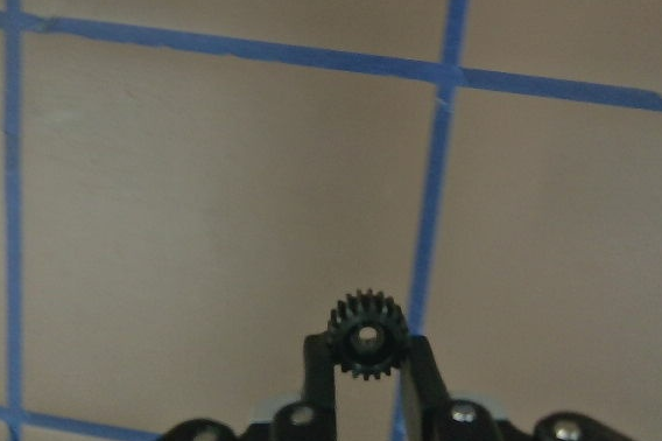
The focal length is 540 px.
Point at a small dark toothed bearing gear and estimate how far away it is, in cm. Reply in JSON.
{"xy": [366, 329], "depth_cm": 16.6}
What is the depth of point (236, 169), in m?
0.303
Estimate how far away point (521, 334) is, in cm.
30.6
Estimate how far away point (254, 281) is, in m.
0.314
